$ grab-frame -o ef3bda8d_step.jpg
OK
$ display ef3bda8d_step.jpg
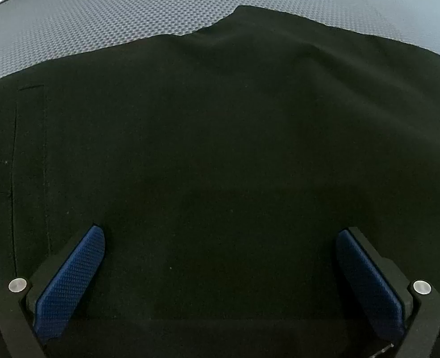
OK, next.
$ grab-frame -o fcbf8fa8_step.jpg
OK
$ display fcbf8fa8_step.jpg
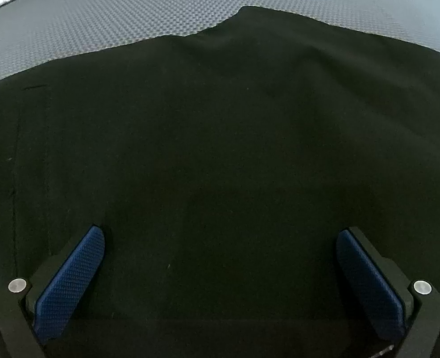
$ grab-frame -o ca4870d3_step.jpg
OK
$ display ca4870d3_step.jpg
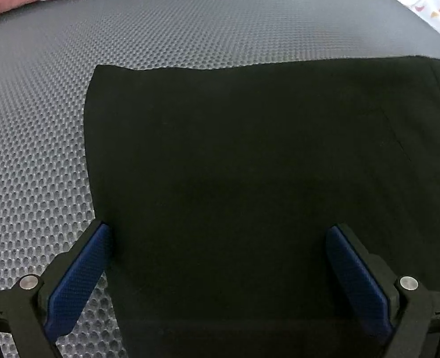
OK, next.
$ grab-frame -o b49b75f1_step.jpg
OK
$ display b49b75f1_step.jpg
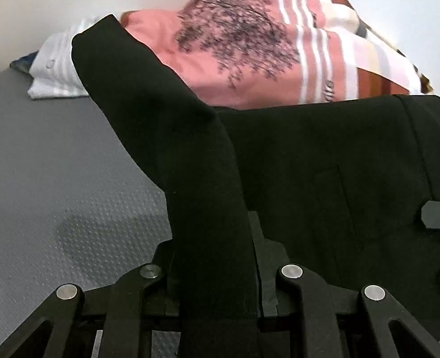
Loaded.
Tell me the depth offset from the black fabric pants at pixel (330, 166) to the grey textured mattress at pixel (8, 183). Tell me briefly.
Looks like 73 mm.
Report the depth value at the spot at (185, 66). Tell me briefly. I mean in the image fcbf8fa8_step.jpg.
146 mm, roughly.
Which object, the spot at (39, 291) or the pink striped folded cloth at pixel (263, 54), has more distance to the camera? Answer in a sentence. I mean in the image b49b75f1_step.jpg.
The pink striped folded cloth at pixel (263, 54) sits farther back.
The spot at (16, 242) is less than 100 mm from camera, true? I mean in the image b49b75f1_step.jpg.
no
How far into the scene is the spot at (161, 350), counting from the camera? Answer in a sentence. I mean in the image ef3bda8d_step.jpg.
It's 87 mm away.
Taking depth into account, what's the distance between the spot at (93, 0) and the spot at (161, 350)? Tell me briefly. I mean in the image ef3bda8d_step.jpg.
Looks like 336 mm.
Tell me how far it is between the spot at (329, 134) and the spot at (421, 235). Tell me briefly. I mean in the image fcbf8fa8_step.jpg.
Looks like 73 mm.
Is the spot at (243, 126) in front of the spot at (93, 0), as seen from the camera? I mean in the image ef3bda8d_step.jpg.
yes
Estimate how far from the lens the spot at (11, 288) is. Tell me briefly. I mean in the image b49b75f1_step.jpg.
Around 166 mm.
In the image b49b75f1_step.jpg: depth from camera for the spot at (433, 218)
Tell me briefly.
Roughly 136 mm.
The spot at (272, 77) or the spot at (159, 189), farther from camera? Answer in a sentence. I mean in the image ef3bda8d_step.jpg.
The spot at (272, 77) is farther.
